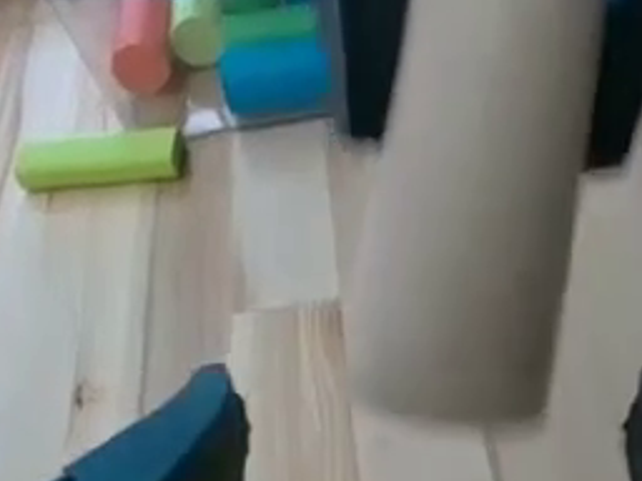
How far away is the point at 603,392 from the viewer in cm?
27.8

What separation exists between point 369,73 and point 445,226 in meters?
0.024

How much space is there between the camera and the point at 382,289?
111 millimetres

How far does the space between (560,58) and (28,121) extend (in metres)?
0.379

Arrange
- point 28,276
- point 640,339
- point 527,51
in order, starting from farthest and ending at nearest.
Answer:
point 28,276
point 640,339
point 527,51

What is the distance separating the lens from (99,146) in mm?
388

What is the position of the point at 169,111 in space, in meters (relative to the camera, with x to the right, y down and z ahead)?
(-0.077, -0.065, 0.420)

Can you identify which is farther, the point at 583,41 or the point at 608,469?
the point at 608,469

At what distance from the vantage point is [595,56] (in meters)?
0.109

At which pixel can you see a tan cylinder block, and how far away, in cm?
[465, 211], 10.4 cm

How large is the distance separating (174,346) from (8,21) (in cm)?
28.5

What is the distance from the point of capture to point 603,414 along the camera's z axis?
272 millimetres

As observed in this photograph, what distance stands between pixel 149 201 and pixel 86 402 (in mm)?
105

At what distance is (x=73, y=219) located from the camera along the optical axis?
37.7 centimetres

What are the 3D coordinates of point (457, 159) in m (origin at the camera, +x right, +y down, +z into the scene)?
(0.018, -0.010, 0.104)

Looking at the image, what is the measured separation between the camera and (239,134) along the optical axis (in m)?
0.401

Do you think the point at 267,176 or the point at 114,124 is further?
the point at 114,124

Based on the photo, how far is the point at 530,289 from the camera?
10.5 centimetres
